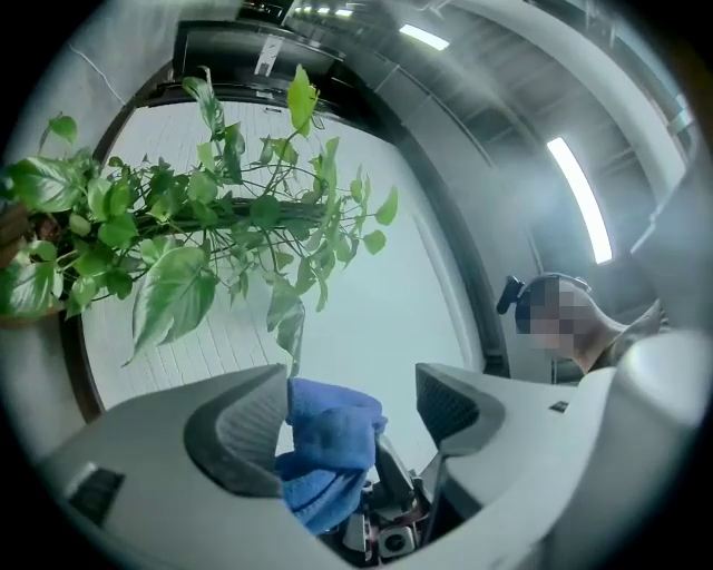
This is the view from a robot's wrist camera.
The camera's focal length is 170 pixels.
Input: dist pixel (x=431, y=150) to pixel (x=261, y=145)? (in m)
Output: 1.92 metres
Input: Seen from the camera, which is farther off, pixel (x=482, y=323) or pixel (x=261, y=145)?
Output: pixel (x=482, y=323)
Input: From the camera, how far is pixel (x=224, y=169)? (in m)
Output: 0.37 metres
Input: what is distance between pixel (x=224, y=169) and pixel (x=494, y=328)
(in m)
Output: 2.80 metres
